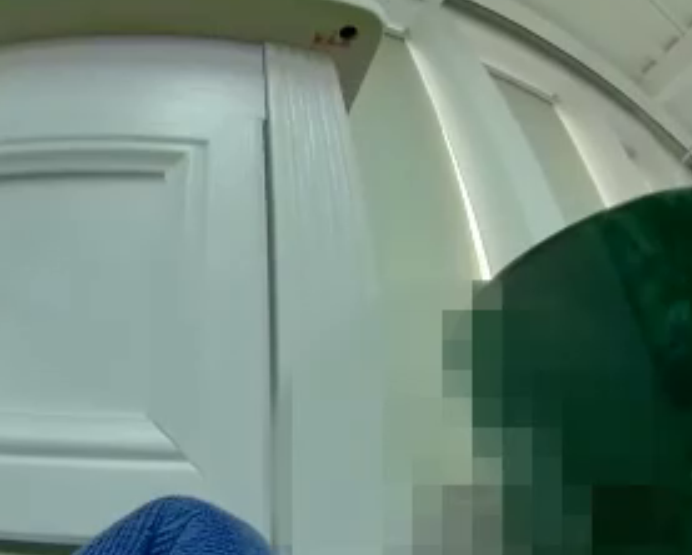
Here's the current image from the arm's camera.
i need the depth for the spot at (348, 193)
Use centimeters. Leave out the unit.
20.6
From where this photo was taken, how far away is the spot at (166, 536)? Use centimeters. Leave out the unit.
7.2
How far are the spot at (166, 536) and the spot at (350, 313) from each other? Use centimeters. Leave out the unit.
11.8
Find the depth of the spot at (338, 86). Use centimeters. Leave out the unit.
26.0
